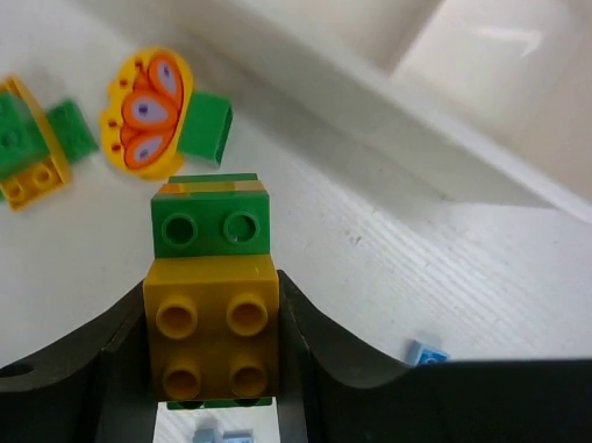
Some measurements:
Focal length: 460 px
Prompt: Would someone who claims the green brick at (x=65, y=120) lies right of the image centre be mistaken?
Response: Yes.

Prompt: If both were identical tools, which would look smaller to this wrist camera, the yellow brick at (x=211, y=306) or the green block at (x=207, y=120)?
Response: The green block.

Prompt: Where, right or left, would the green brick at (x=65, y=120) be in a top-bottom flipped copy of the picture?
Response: Left.

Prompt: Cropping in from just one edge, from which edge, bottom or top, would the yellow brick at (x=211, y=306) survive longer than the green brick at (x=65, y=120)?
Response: Top.

